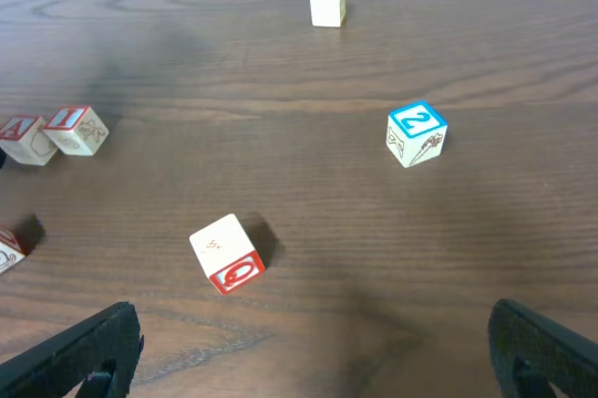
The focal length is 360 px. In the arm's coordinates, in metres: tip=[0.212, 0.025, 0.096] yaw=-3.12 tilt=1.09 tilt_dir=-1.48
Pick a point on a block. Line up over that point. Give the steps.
Block: pixel (225, 250)
Going straight down, the gripper lands at: (337, 396)
Error right in the image ≈ -0.058 m
Error up in the image ≈ 0.071 m
Image right, in the arm's axes = (cos(yaw), sin(yaw)) = (cos(-3.12), sin(-3.12)) = (-1.000, -0.022)
Image up, in the arm's axes = (-sin(yaw), cos(yaw)) = (0.022, -1.000)
Move = error right × image right + error up × image up = -0.058 × (-1.000, -0.022) + 0.071 × (0.022, -1.000) = (0.060, -0.070) m
New position = tip + move = (0.212, 0.025) + (0.060, -0.070) = (0.272, -0.045) m
Distance to move = √(0.060² + (-0.070)²) = 0.092 m
Lined up before the move (within 0.02 m)? 0.092 ≥ 0.02, so no
